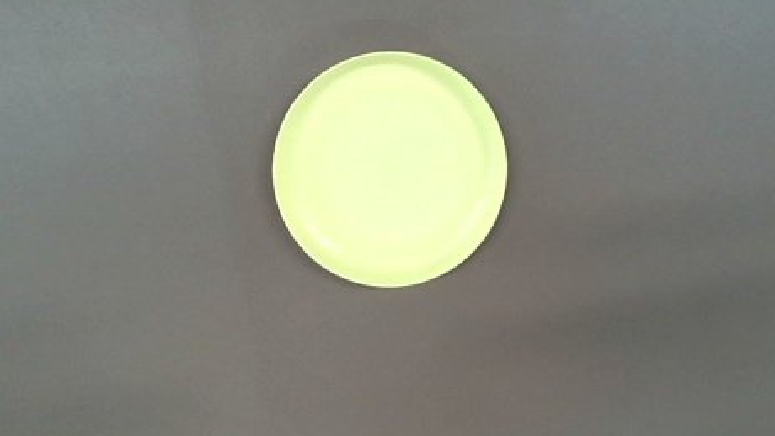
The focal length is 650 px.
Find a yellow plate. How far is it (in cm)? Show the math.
Position in the image: (388, 170)
Opposite edges: (390, 53), (390, 287)
Size in the image = 287 - 53 = 234 px
Real size ≈ 18.4 cm
Depth = focal length · real size / size in the image = 650 · 18.4 / 234 = 51.1 cm
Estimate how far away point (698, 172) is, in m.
0.532
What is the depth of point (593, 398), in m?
0.581
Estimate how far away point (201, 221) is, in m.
0.533
